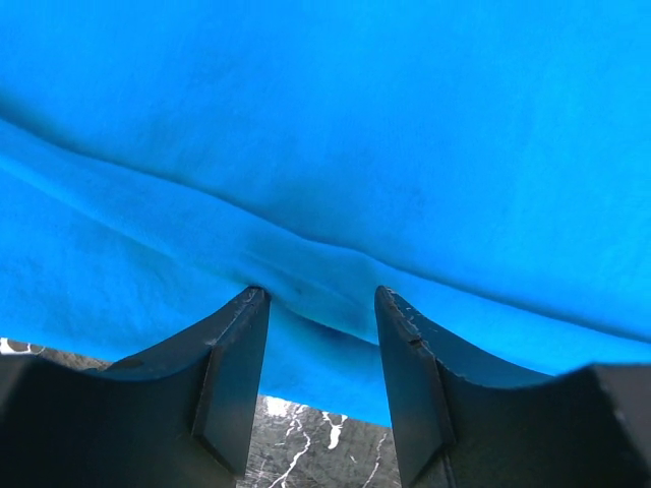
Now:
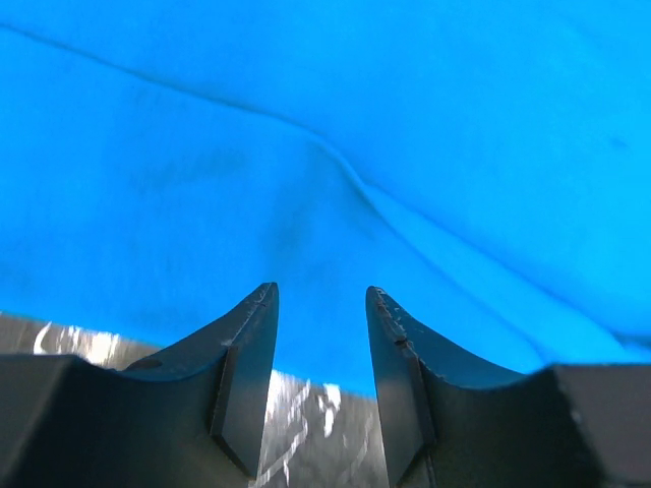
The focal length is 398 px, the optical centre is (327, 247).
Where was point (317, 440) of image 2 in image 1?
[321, 459]
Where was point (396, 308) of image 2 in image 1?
on the gripper
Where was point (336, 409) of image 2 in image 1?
[342, 429]
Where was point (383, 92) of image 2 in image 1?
[406, 48]
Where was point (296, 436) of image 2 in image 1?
[296, 454]
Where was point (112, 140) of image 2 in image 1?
[80, 108]
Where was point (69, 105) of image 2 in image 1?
[28, 65]
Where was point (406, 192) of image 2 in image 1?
[431, 172]
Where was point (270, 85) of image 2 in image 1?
[266, 41]
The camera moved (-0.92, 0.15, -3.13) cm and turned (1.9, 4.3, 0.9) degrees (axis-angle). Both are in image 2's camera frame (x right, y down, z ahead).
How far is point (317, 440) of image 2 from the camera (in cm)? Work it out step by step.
Same point in image 1: (321, 459)
Lens distortion: small
Without the rotation = (321, 459) rotated by (-1.9, -4.3, -0.9) degrees = (294, 477)
Parallax in y = 477 - 440 = 37 px
Pixels from centre = 477 - 247 = 230 px
Depth = (focal length * move down - pixels from centre * move ahead) / parallax = (398 * 0.15 - 230 * (-3.13)) / 37 = (59.7 - (-719.9)) / 37 = 779.6 / 37 = 21.1 cm
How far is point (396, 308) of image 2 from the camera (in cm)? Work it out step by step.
Same point in image 1: it moves with the camera, so can't triangulate
Estimated depth: about 12.0 cm
